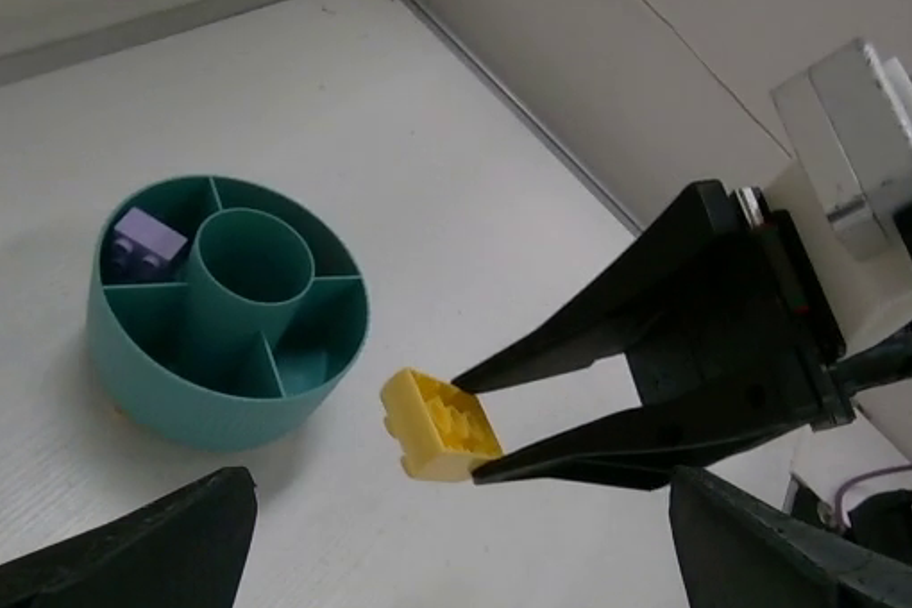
- Can the hand, opened 7 centimeters, get around the pale purple lego at pixel <143, 251>?
- yes
- Looking at this photo, what's the depth of the pale purple lego at pixel <143, 251> (cm)?
- 36.8 centimeters
